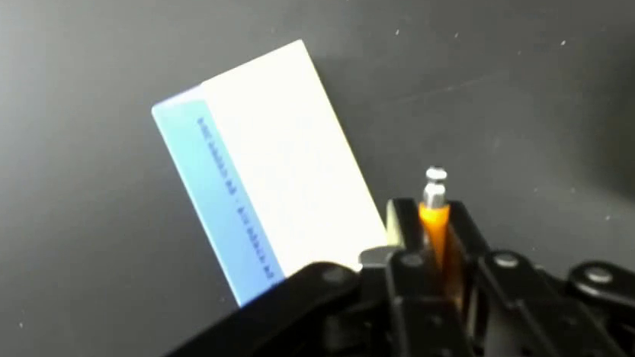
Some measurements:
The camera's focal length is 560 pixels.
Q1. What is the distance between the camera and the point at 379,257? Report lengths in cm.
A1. 14.2

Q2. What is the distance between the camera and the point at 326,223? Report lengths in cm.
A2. 24.3

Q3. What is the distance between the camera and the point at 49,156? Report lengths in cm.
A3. 29.3

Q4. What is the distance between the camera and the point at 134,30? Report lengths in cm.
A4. 28.5

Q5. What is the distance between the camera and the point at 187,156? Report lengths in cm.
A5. 24.1

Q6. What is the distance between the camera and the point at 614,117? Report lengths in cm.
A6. 27.5

